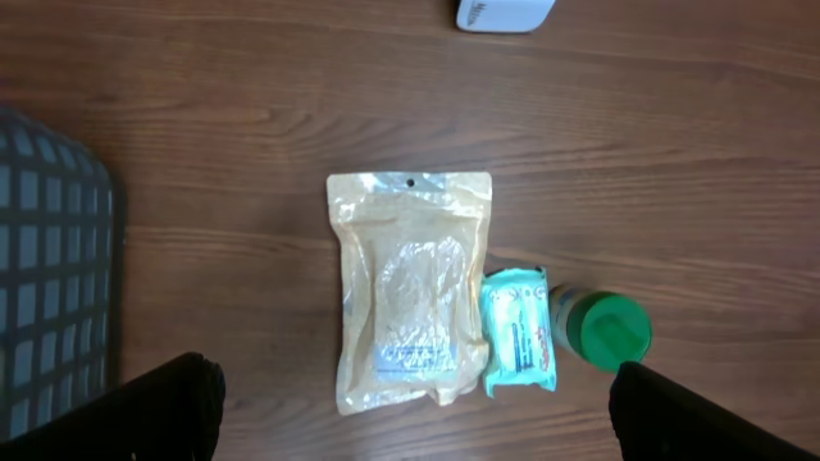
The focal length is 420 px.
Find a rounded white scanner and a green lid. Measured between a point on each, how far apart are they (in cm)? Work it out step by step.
Rounded white scanner: at (474, 18), depth ≈ 40.7 cm
Green lid: at (616, 327), depth ≈ 35.6 cm
Offset in the image plane ≈ 31.4 cm
Depth offset = 40.7 − 35.6 = 5.1 cm
Distance = √(offset in the image plane² + depth offset²) = √(31.4² + 5.1²) = 31.8 cm
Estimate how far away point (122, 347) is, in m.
0.40
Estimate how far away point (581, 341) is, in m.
0.35
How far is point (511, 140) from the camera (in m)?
0.43
